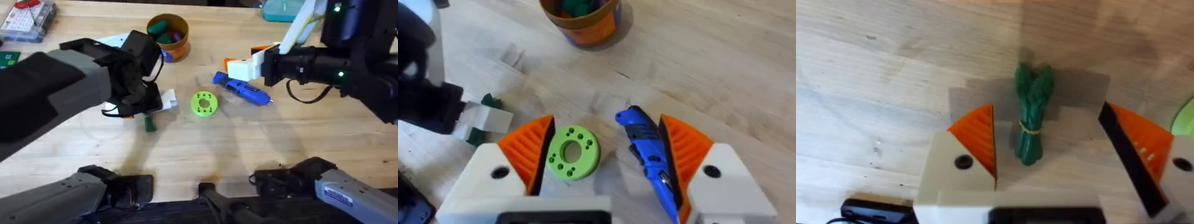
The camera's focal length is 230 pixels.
How do the vegetable at column 1031, row 115 and the spot at column 1183, row 175 compare, which is closer to the camera? -> spot at column 1183, row 175
Can you see whether the spot at column 1128, row 73 or the spot at column 1071, row 162 is farther from the camera? -> spot at column 1071, row 162
How far would I have to move to get from the spot at column 892, row 15 to the vegetable at column 1031, row 115 in a straight line in centimeters? Round it. Just the number. -> 14
Please tell me the depth of the spot at column 1169, row 165 as seen from the camera. Report lengths in centimeters. Round it. Just the number. -> 11
Compute the norm of the vector from the spot at column 875, row 22 to the spot at column 1071, row 162. Report lengths in centimeters. Round it. Just the number. -> 23
Pick the farther one: the spot at column 892, row 15 or the spot at column 875, row 97. -> spot at column 875, row 97
What's the distance to the spot at column 875, row 22 from the camera position in centimeters? Round it. Just the number. -> 18
